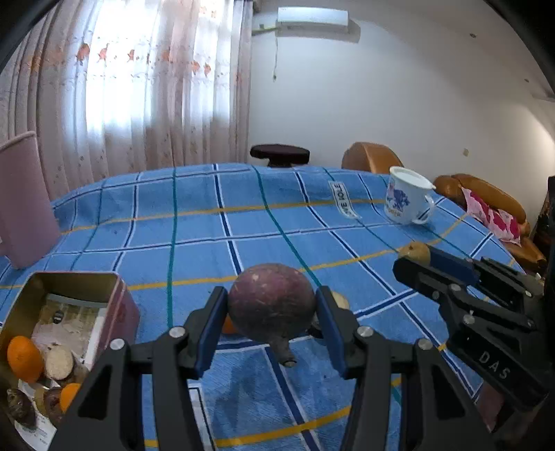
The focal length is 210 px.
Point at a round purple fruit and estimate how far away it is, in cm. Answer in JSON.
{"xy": [271, 305], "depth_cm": 9.7}
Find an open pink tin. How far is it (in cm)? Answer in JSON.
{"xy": [118, 278], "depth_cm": 14.1}
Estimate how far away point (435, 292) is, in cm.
9.1
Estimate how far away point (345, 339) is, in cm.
7.2
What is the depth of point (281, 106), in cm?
210.4
